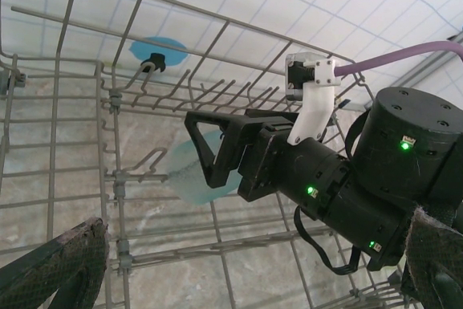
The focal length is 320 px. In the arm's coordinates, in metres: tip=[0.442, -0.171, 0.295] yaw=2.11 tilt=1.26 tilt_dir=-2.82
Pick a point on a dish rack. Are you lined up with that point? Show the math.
Dish rack: pixel (74, 114)
Where the gripper would land if it went straight down: below the picture
Offset right in the picture: about -0.086 m
Offset up in the picture: about 0.226 m
Picture right, in the arm's axes = (cos(yaw), sin(yaw)) = (cos(2.11), sin(2.11)) = (-0.513, 0.858)
Picture up, in the arm's axes = (-sin(yaw), cos(yaw)) = (-0.858, -0.513)
Move = offset right * picture right + offset up * picture up = -0.086 * (-0.513, 0.858) + 0.226 * (-0.858, -0.513) = (-0.150, -0.190) m
Target = tip + move = (0.442, -0.171) + (-0.150, -0.190) = (0.292, -0.361) m
Length of the move = sqrt((-0.150)^2 + (-0.190)^2) = 0.242 m
Lined up (within 0.02 m)? 0.242 >= 0.02, so no
